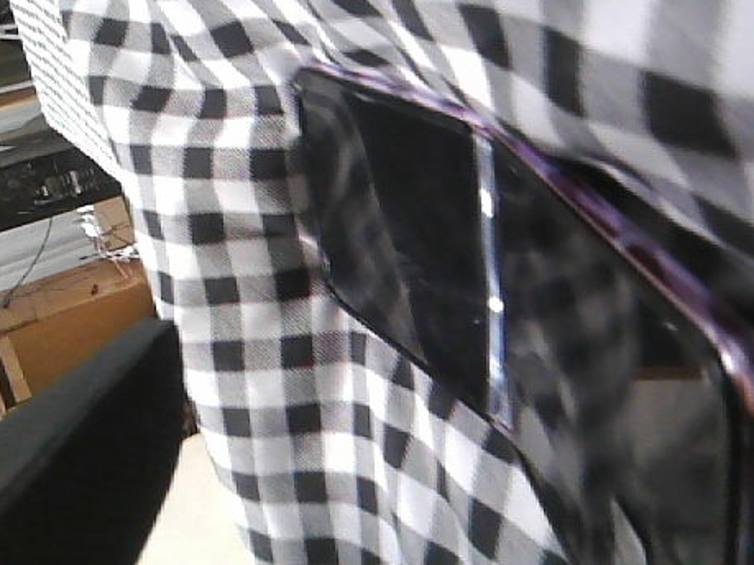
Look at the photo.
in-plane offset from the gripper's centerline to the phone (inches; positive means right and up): [1.1, -0.2]
